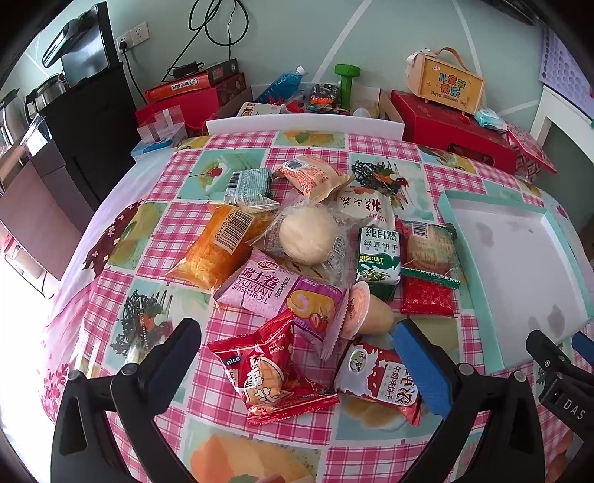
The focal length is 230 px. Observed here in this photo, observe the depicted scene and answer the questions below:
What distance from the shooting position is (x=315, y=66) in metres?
0.500

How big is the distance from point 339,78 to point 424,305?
2.179 ft

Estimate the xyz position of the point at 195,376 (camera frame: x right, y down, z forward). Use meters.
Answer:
(-0.089, 0.107, 0.168)

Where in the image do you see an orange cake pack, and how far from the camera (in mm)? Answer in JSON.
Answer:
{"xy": [215, 245], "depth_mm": 190}

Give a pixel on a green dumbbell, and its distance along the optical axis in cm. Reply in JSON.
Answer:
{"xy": [347, 82], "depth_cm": 49.0}

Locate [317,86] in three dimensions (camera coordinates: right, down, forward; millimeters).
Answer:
(59, -462, 499)

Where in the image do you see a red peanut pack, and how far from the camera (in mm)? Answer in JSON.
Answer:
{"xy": [267, 368], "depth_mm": 127}

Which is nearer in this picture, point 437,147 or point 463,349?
point 463,349

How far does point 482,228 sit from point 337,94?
0.508 meters

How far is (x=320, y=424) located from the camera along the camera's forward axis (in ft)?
0.468

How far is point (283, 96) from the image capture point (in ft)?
1.725

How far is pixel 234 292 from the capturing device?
0.179 m

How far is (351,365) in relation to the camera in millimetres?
150

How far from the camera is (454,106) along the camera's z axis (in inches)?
16.34

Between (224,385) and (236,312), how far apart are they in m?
0.069

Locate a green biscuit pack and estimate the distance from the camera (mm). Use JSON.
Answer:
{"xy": [379, 260], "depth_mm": 197}

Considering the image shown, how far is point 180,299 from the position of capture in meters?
0.210

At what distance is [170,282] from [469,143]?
62.6 centimetres

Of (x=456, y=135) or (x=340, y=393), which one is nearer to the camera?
(x=340, y=393)

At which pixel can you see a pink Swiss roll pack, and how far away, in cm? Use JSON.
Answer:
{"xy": [282, 294], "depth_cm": 17.2}

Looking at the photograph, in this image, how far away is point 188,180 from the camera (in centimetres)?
31.4

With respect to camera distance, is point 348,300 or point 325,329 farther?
point 348,300

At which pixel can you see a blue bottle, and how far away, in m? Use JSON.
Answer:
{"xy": [282, 82], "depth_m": 0.491}
